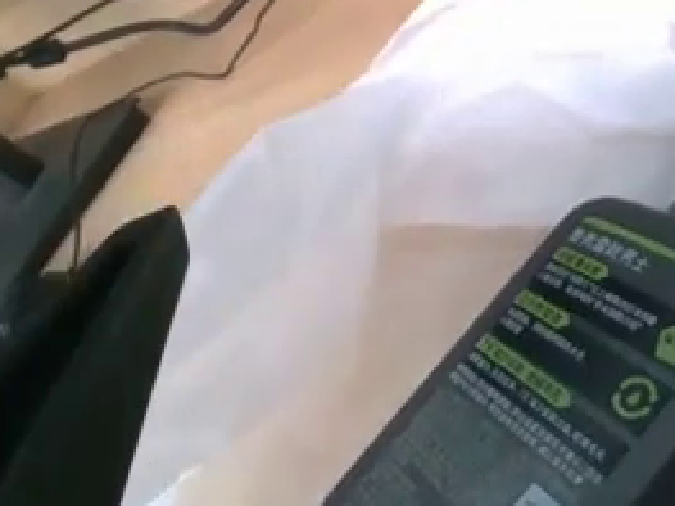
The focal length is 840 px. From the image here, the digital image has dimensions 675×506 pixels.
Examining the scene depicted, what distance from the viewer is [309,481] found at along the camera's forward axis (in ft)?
0.864

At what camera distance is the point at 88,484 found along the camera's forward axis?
0.309 feet

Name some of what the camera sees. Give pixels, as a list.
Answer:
- dark bottle (599,422)

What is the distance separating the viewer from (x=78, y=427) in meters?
0.091

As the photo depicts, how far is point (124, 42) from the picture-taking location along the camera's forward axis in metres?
0.693

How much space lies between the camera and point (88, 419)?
9.4 cm
